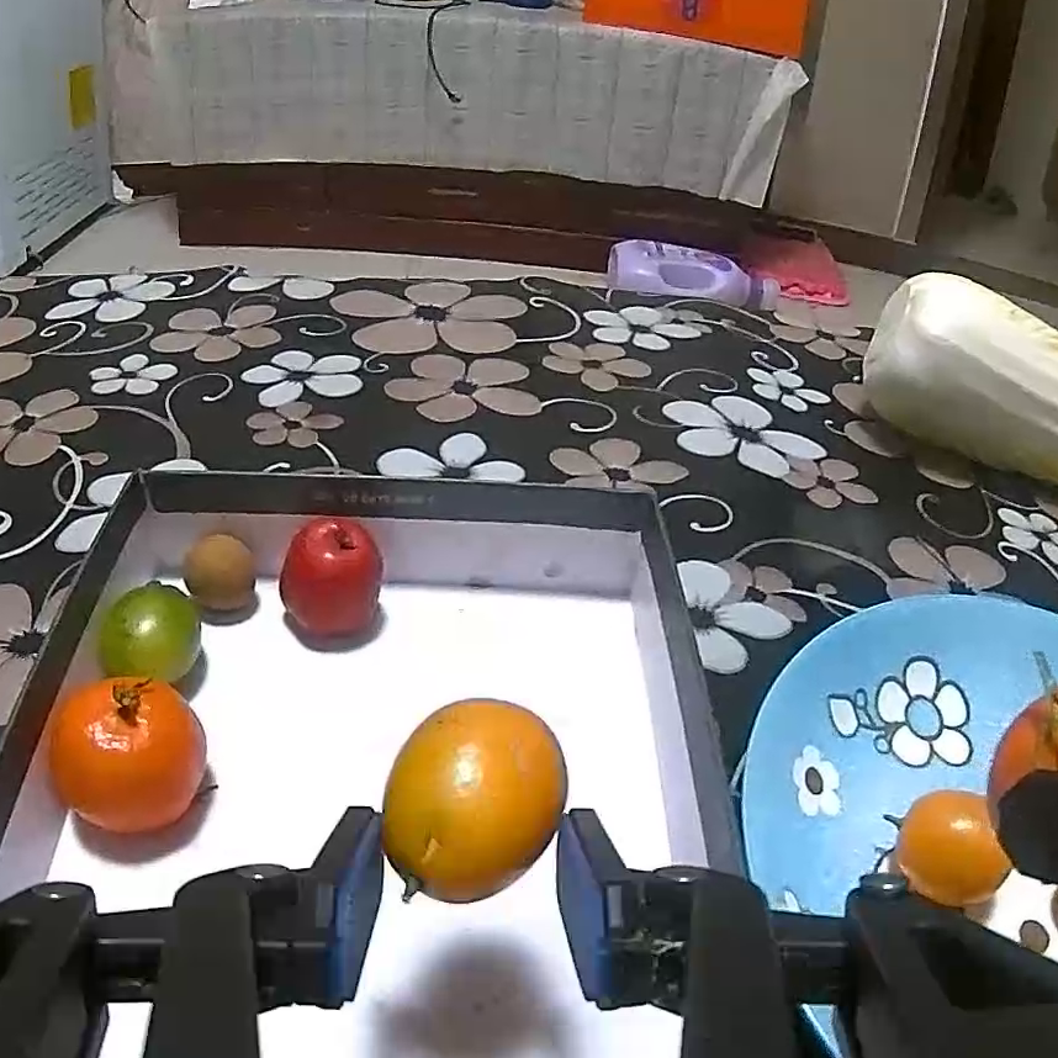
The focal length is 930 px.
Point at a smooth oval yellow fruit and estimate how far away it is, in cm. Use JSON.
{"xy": [476, 791], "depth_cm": 14.5}
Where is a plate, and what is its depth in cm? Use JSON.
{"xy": [894, 707], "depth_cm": 27.4}
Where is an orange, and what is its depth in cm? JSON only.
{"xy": [127, 746], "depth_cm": 21.7}
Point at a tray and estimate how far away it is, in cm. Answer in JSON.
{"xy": [532, 596], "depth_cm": 31.7}
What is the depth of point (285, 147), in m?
1.611
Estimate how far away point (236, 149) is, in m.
1.617
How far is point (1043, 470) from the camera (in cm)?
39.8
